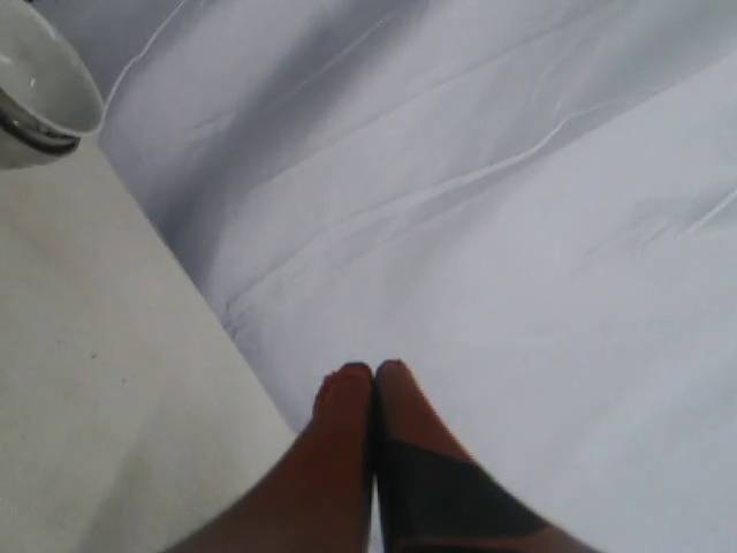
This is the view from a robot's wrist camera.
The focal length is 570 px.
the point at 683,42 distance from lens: 66.6 cm.
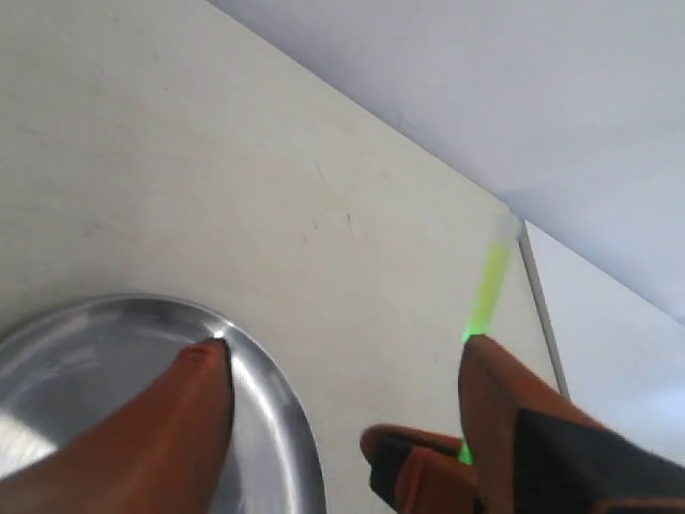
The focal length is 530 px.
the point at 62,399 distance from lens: 30.4 cm.
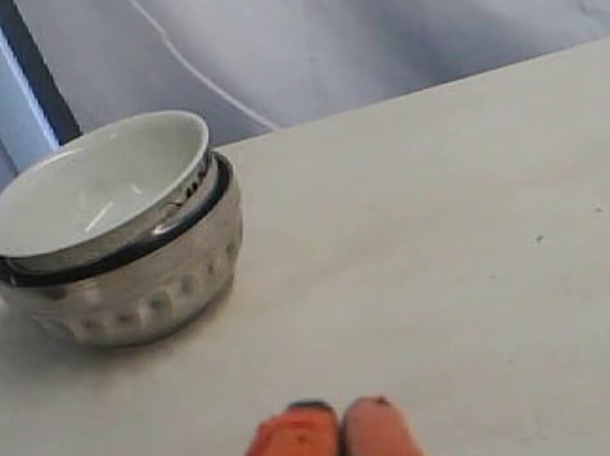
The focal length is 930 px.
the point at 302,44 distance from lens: 74.7 cm.
